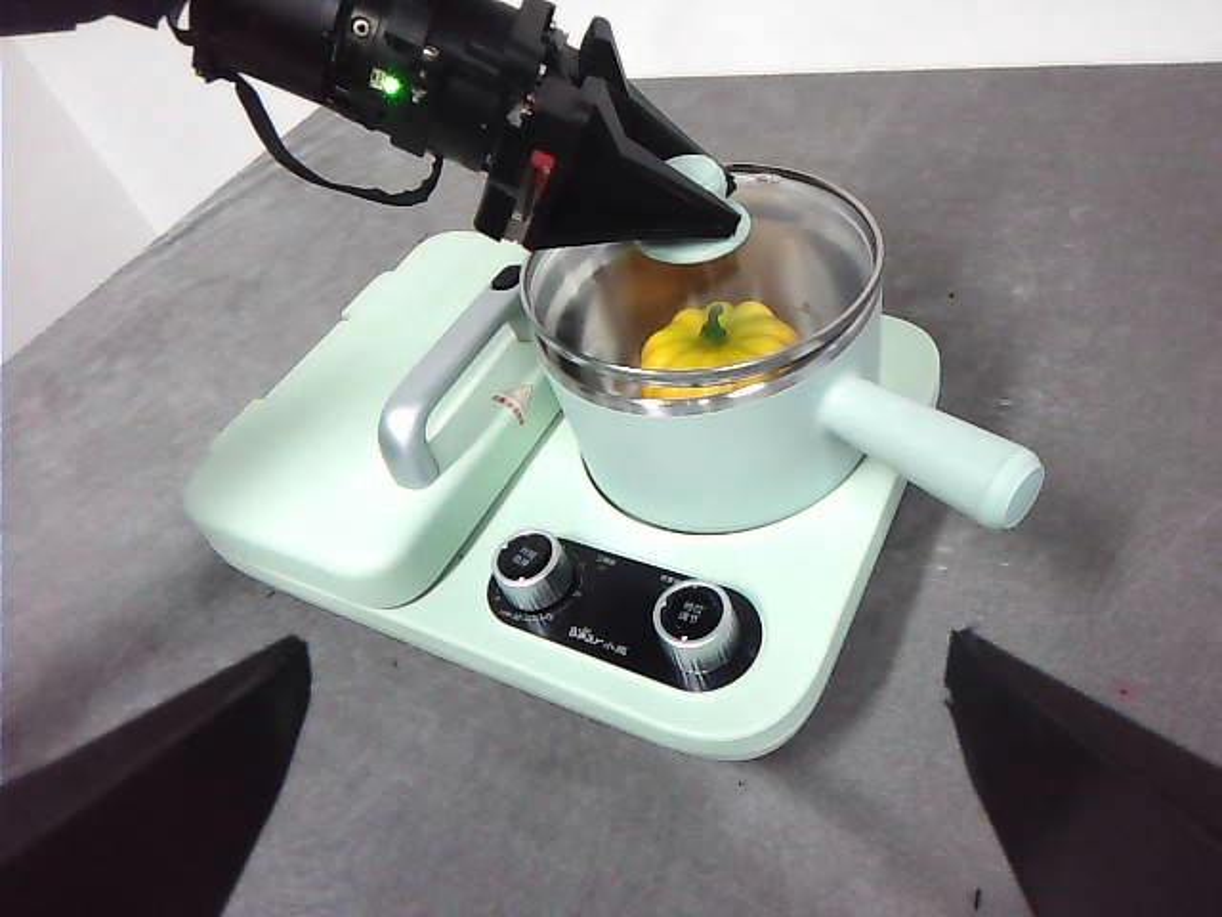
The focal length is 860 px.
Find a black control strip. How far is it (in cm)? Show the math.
Pixel: (604, 616)
Edges: (609, 663), (640, 563)
Size in the image = √((640 − 609)² + (663 − 563)²) = 105 px
Actual size ≈ 4.9 cm
Distance = focal length × actual size ÷ size in the image = 860 × 4.9 ÷ 105 = 40.1 cm
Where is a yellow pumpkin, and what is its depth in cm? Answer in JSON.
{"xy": [715, 335], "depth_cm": 40.4}
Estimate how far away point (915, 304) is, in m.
0.54
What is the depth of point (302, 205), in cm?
87.5
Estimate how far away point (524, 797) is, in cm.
39.5
